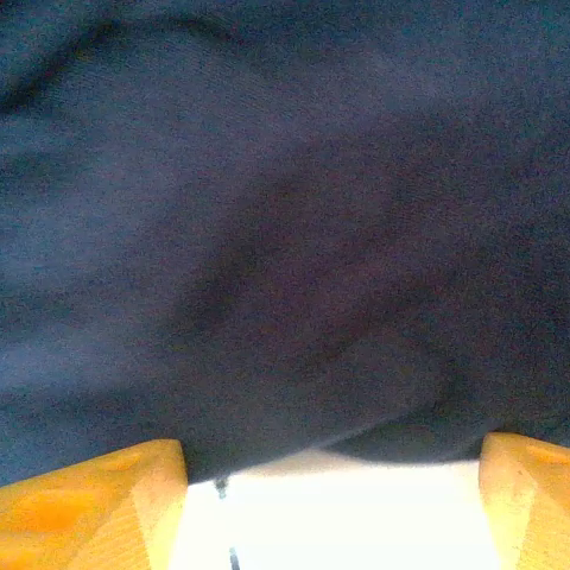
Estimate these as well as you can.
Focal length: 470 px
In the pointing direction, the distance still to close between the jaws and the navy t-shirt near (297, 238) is 26 mm.
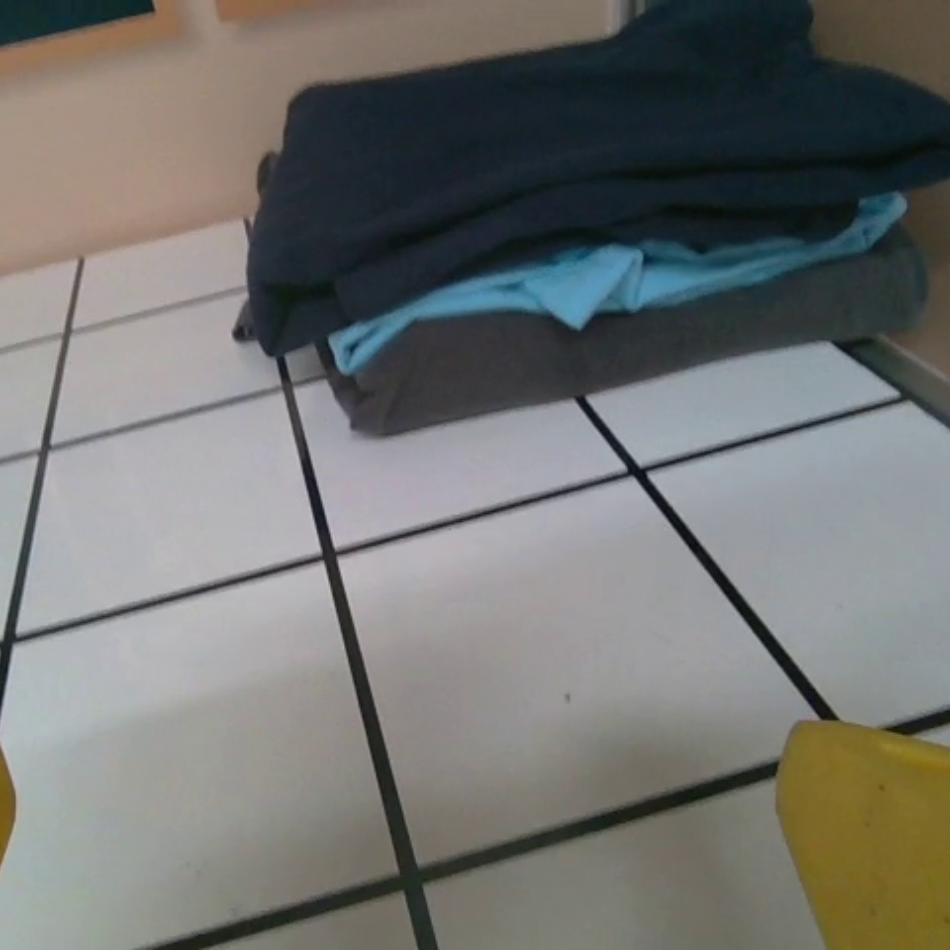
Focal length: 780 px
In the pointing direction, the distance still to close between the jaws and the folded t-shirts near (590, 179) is 200 mm.
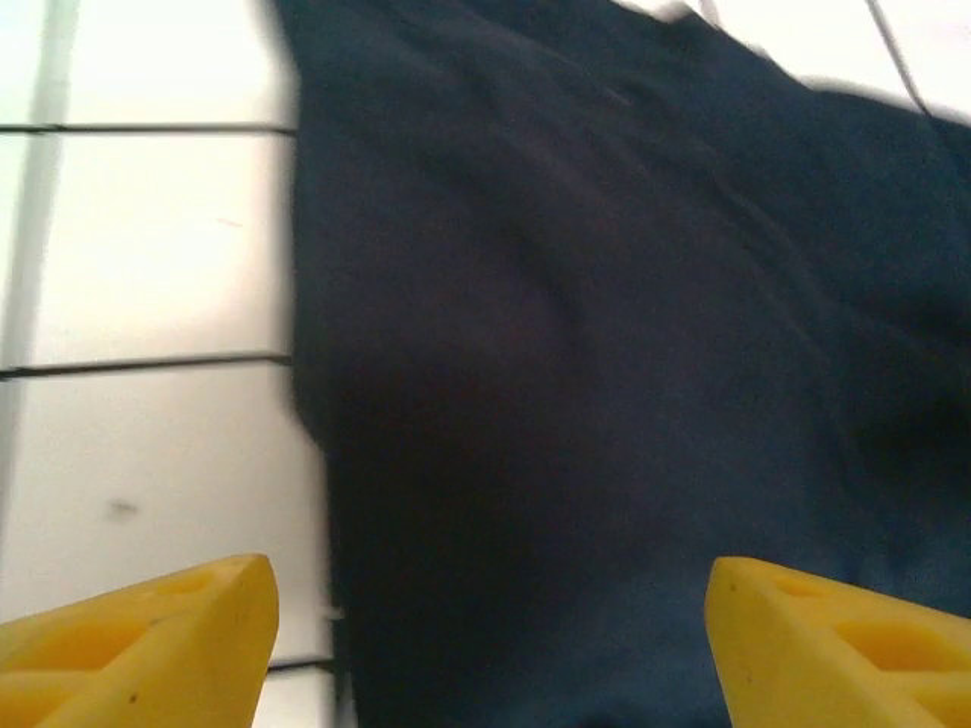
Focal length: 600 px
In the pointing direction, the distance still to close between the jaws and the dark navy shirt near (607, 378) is 126 mm.
